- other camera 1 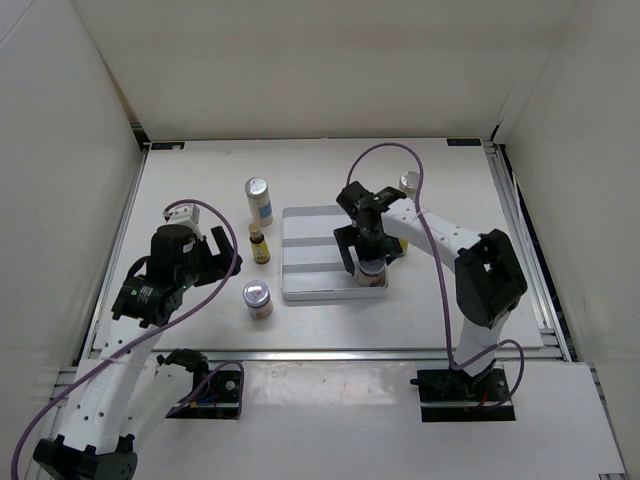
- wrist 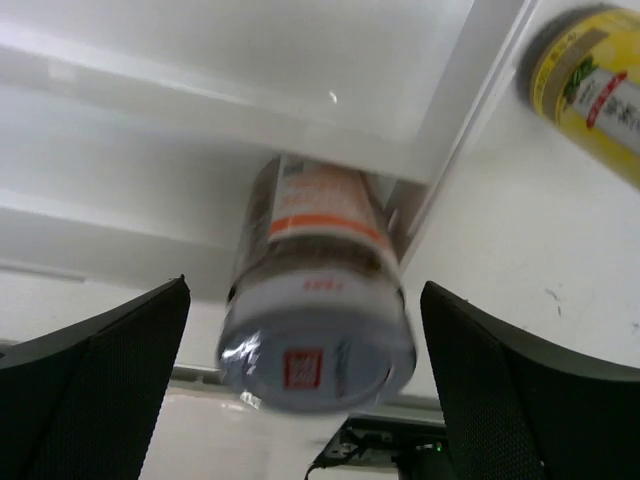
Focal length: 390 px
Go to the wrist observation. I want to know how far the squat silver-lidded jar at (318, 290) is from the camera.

I'd say 10.4 cm.

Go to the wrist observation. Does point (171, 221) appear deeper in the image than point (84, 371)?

yes

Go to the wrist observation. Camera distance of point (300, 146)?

About 17.3 cm from the camera.

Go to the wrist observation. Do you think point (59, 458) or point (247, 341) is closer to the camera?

Point (59, 458) sits closer.

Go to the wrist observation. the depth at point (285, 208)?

Point (285, 208) sits about 13.5 cm away.

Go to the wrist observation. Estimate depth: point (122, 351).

10.1 cm, roughly.

